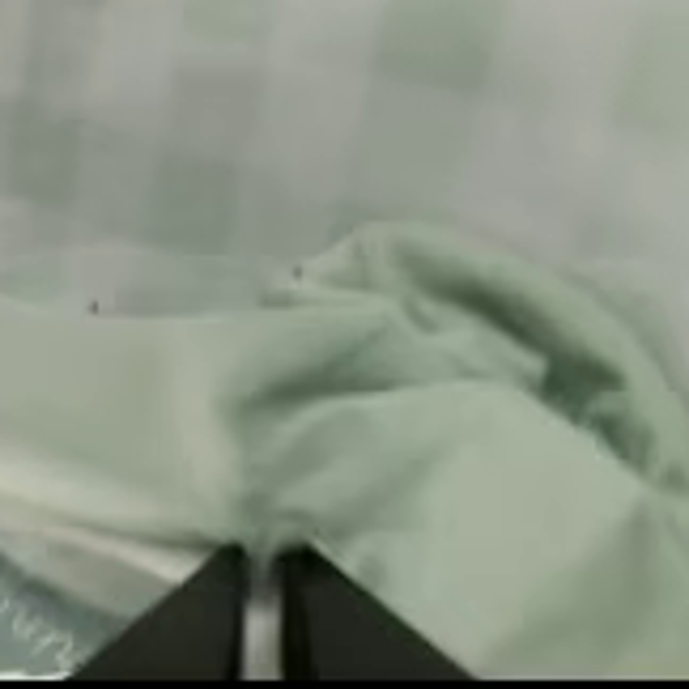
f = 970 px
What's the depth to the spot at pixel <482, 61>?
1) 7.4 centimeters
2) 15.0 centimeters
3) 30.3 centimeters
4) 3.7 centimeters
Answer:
3) 30.3 centimeters
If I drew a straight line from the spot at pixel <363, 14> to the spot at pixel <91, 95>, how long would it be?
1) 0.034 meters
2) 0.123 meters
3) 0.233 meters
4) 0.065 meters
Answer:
2) 0.123 meters
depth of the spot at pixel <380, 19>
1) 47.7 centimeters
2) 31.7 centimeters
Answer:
2) 31.7 centimeters
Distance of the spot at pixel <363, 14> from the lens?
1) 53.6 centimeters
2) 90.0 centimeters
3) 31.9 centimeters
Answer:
3) 31.9 centimeters
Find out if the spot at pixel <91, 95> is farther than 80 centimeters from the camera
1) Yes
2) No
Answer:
2) No
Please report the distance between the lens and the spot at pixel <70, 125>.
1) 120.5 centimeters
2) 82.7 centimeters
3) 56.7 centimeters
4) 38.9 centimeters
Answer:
4) 38.9 centimeters
